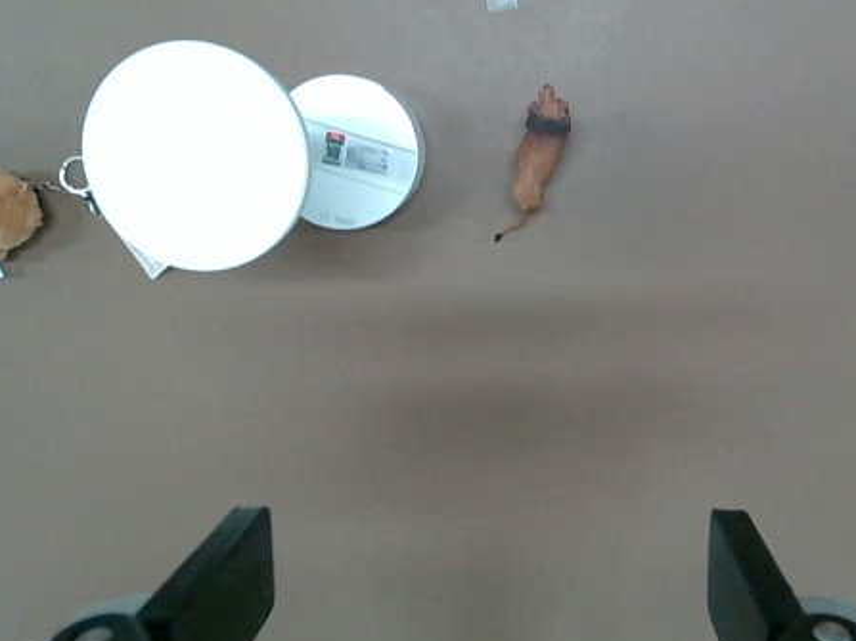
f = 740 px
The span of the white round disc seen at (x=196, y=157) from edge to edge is 11.5 centimeters.
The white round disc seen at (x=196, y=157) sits 37.7 centimeters from the camera.
